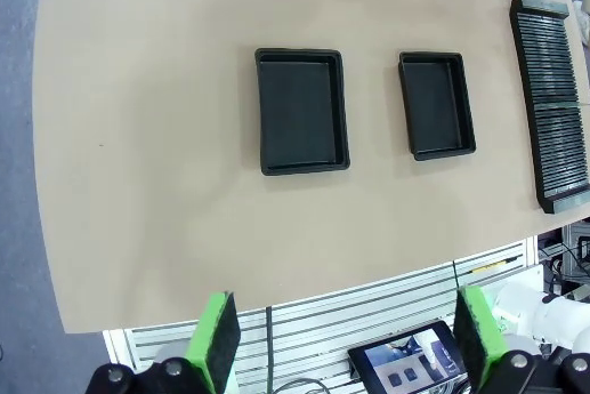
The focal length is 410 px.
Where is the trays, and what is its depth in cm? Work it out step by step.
Pixel: (302, 109)
Endpoints: (300, 49), (305, 173)
Apparent size = sqrt((305 - 300)^2 + (173 - 49)^2) = 124 px
Actual size ≈ 19.1 cm
Depth = focal length * actual size / apparent size = 410 * 19.1 / 124 = 63.2 cm
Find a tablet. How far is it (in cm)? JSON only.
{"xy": [407, 362], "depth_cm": 79.4}
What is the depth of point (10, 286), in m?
1.090
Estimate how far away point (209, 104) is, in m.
0.587
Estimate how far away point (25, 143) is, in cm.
112.6
